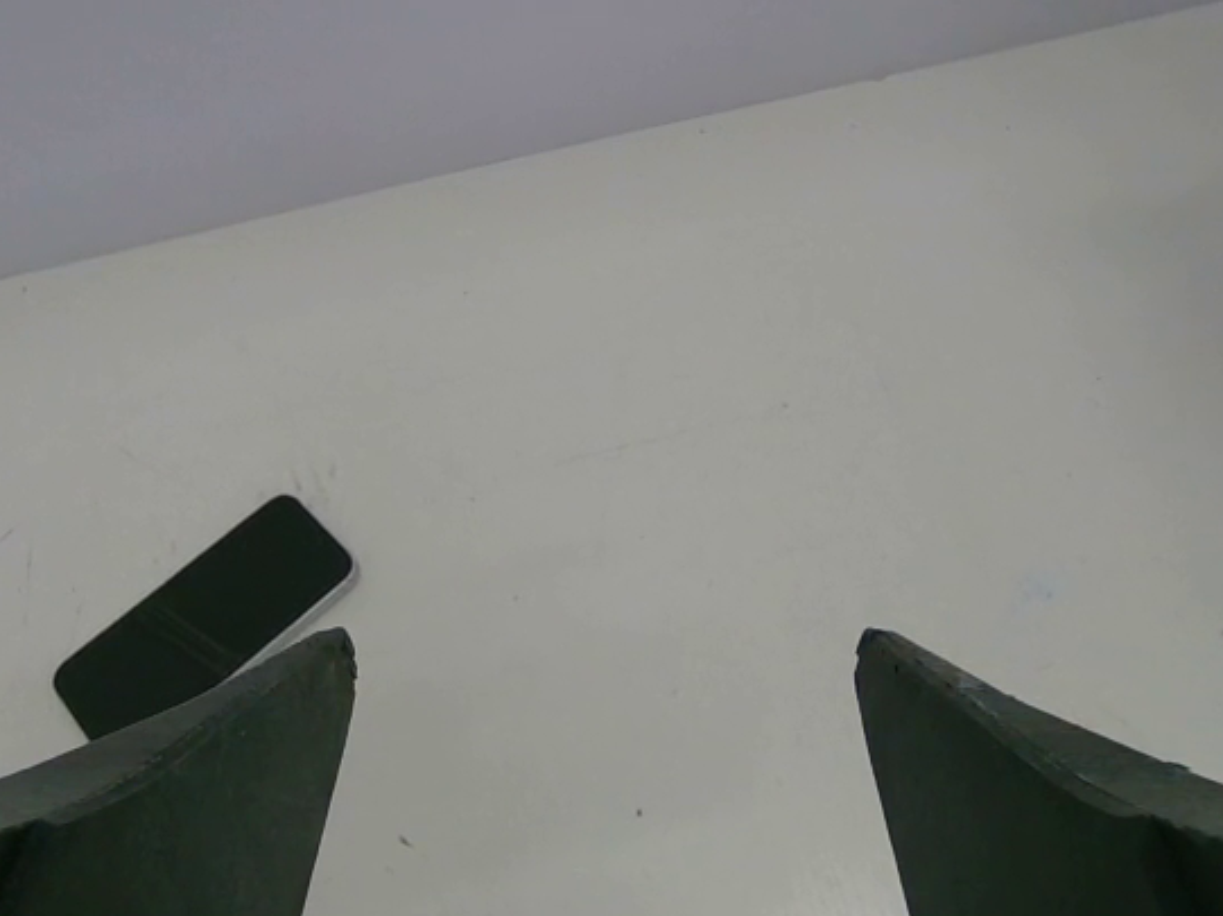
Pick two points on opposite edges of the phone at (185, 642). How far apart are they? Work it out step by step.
Real span: about 14.5 cm
Opposite edges: (80, 726), (327, 531)
Span in the image = sqrt((327 - 80)^2 + (726 - 531)^2) = 315 px
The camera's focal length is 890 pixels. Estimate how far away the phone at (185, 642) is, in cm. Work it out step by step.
Depth = focal length * real span / span in the image = 890 * 14.5 / 315 = 41.0 cm
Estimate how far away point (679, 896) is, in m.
0.365
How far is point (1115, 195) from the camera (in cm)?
54.7
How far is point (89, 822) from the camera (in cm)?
7.5
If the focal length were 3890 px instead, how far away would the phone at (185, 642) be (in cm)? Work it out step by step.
Depth = focal length * real span / span in the image = 3890 * 14.5 / 315 = 179.1 cm
